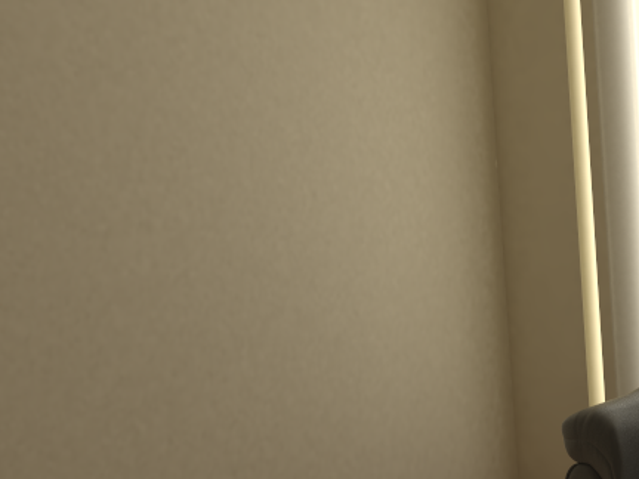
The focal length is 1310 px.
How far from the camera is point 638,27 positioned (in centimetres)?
443

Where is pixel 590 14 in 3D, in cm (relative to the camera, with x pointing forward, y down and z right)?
(459, -80, 96)

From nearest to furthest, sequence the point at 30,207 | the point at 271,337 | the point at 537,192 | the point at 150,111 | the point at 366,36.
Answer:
the point at 30,207
the point at 150,111
the point at 271,337
the point at 366,36
the point at 537,192

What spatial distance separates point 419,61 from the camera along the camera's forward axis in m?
4.63

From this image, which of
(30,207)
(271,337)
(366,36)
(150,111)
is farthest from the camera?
(366,36)

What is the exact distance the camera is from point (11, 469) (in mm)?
3472

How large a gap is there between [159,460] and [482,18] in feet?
6.92

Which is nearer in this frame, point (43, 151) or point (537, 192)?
point (43, 151)

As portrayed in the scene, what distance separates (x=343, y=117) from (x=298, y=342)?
0.76m

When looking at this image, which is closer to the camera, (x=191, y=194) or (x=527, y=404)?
(x=191, y=194)

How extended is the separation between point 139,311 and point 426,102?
1.43m

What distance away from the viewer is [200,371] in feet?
12.8

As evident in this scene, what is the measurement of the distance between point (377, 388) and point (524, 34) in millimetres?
1421

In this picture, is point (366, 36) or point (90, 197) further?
point (366, 36)

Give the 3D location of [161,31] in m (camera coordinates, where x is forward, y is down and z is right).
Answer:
(3.83, -0.60, -0.45)

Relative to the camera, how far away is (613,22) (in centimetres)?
450

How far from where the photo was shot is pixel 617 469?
3.44m

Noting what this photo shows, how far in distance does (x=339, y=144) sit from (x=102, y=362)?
1.14m

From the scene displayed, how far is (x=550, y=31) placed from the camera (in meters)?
4.71

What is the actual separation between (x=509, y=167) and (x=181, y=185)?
1.52 meters

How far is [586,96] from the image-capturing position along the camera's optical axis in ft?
15.2

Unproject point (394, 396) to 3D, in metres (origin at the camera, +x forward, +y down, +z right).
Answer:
(4.51, 0.54, 0.26)

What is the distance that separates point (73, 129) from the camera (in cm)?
362
